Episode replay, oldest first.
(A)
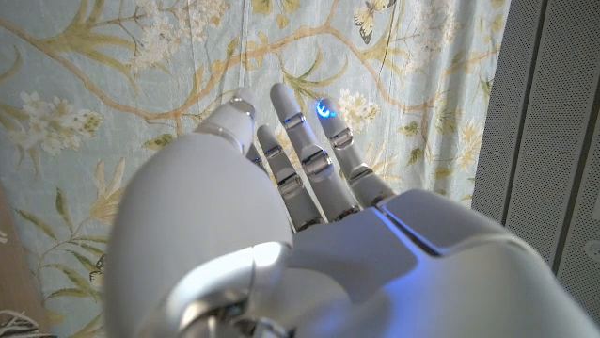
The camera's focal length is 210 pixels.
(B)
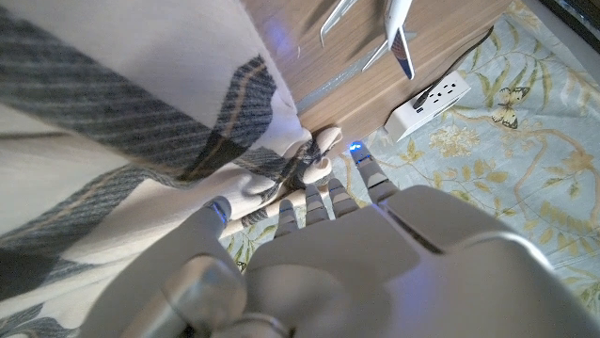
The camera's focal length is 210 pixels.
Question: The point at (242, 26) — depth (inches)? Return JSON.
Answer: {"value_in": 4.5}

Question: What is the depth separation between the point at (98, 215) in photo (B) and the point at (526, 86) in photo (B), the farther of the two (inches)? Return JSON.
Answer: {"value_in": 11.5}

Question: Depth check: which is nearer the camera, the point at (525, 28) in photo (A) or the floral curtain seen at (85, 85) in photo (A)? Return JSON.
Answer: {"value": "floral curtain seen at (85, 85) in photo (A)"}

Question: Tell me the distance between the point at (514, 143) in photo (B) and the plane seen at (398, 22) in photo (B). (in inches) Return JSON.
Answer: {"value_in": 18.0}

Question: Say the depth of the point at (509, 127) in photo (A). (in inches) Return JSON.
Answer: {"value_in": 40.8}

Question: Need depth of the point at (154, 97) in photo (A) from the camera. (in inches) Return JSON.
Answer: {"value_in": 11.6}

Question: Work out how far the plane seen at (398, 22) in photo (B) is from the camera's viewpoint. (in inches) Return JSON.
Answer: {"value_in": 6.1}

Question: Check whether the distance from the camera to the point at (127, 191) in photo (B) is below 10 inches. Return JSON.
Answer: {"value": true}

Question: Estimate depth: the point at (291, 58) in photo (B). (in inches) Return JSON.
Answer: {"value_in": 6.2}

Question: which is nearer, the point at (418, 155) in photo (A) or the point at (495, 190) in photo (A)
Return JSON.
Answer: {"value": "point at (418, 155) in photo (A)"}

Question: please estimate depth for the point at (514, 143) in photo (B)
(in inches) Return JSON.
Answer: {"value_in": 17.0}

